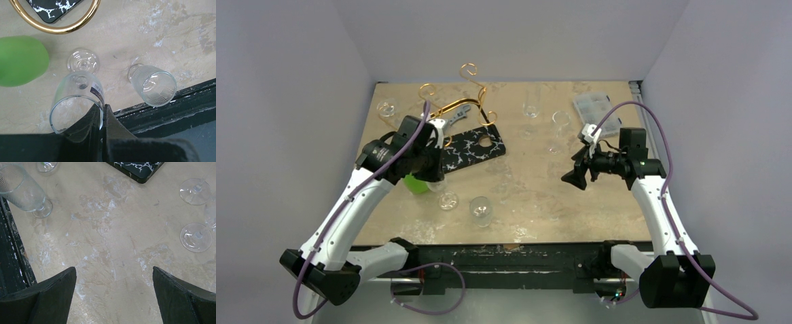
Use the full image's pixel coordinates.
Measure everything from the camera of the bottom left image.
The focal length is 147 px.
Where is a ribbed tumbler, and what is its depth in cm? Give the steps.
Position in the image: (21, 189)
Endpoints: (12, 203), (34, 180)
Size in pixels = √((34 - 12)² + (203 - 180)²) = 32 px
Real size ≈ 6.3 cm
Depth = focal length · real size / size in pixels = 147 · 6.3 / 32 = 28.9 cm
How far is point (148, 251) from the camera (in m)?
0.324
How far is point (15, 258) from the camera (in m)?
0.354
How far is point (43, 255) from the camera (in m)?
0.346
